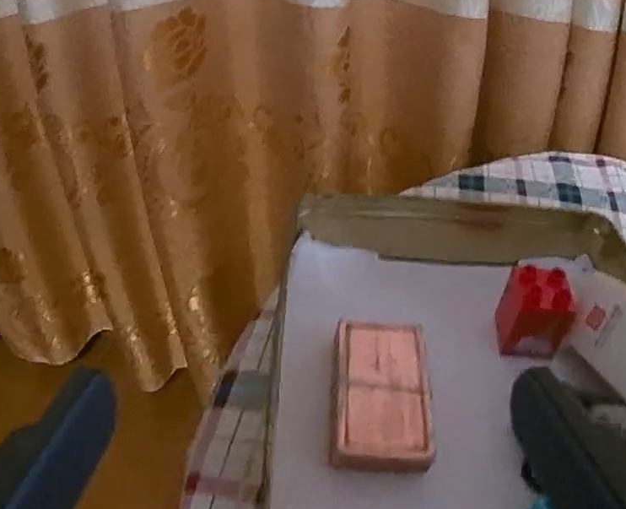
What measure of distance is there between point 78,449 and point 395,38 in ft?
1.651

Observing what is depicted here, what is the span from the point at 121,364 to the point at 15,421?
25.5cm

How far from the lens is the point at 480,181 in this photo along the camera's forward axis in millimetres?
391

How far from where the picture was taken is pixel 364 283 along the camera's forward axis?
0.949 feet

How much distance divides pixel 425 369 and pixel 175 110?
434mm

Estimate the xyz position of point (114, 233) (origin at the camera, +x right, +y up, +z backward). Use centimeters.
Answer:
(-28.1, 2.8, -69.3)

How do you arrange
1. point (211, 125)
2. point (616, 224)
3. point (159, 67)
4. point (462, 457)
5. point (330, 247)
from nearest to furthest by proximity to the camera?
point (462, 457) → point (330, 247) → point (616, 224) → point (159, 67) → point (211, 125)

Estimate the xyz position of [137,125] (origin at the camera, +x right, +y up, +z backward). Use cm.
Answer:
(-19.9, 14.4, -54.7)

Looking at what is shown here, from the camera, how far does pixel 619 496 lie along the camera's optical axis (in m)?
0.065

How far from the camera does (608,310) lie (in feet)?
0.740

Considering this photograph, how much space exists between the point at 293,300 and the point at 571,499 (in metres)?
0.201

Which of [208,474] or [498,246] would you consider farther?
[498,246]

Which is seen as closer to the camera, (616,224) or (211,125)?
(616,224)

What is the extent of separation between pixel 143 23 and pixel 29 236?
461 millimetres

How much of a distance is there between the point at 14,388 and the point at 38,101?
64.2cm

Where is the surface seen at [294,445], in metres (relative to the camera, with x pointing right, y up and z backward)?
(-0.008, -0.082, -0.210)

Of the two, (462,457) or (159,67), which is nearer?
(462,457)

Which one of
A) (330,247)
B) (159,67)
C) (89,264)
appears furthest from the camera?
(89,264)

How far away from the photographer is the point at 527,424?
99 mm

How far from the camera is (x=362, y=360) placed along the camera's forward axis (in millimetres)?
228

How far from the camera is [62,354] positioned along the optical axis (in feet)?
3.023

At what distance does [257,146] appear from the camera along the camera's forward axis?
0.637 metres

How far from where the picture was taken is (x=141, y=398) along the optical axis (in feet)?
2.973
